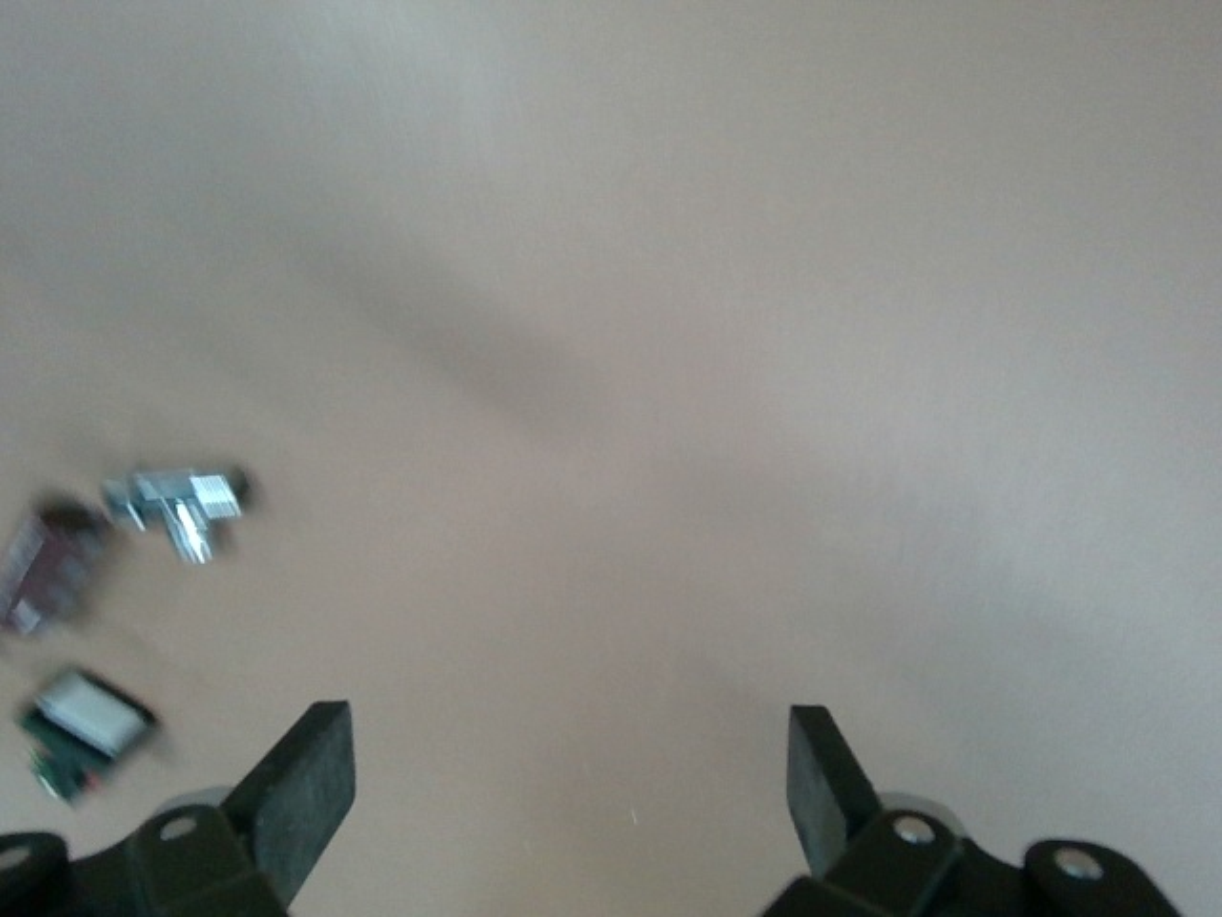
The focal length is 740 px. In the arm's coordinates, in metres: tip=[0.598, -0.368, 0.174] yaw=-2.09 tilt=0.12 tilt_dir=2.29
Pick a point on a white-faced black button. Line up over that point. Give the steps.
White-faced black button: pixel (86, 717)
Spot straight below the gripper: (610, 521)
Error right in the picture ≈ -0.255 m
Error up in the picture ≈ -0.092 m
Picture right, in the arm's axes = (cos(yaw), sin(yaw)) = (cos(-2.09), sin(-2.09)) = (-0.496, -0.868)
Picture up, in the arm's axes = (-sin(yaw), cos(yaw)) = (0.868, -0.496)
Move = error right * picture right + error up * picture up = -0.255 * (-0.496, -0.868) + (-0.092) * (0.868, -0.496) = (0.047, 0.267) m
Target = tip + move = (0.598, -0.368) + (0.047, 0.267) = (0.645, -0.101) m
Length of the move = sqrt(0.047^2 + 0.267^2) = 0.271 m
Already lined up (within 0.02 m)? 0.271 >= 0.02, so no
